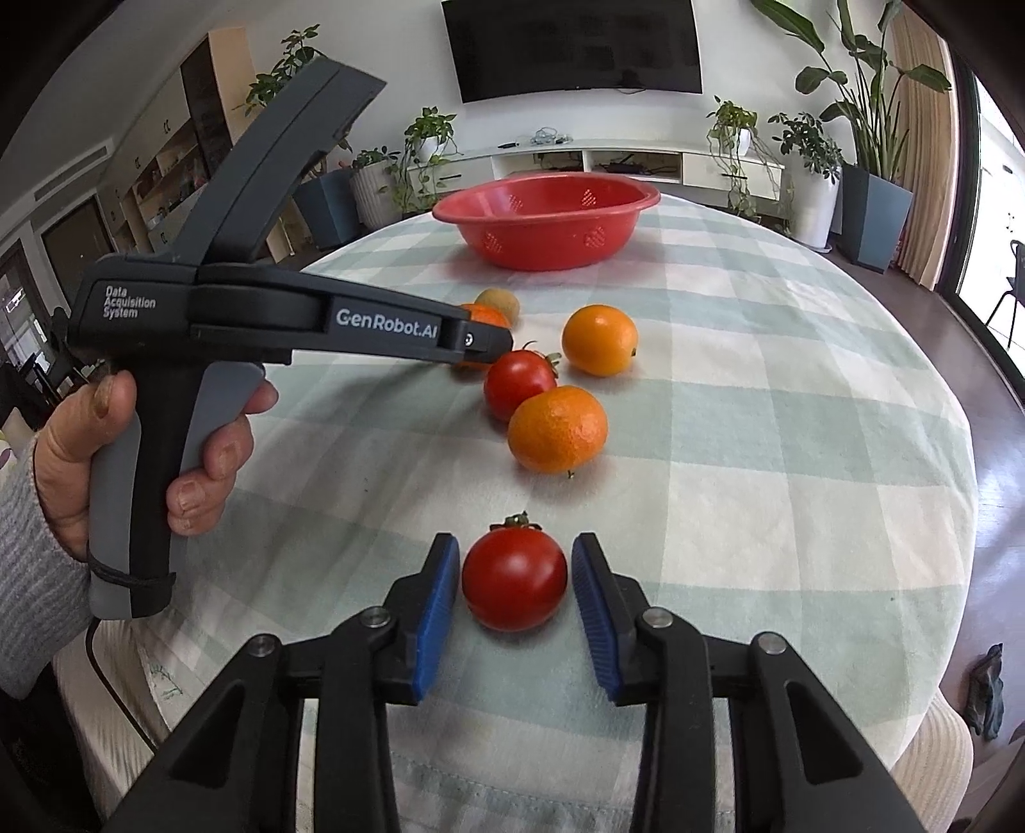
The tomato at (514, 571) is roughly 0.032 meters across.
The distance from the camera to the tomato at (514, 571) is 0.105 meters.
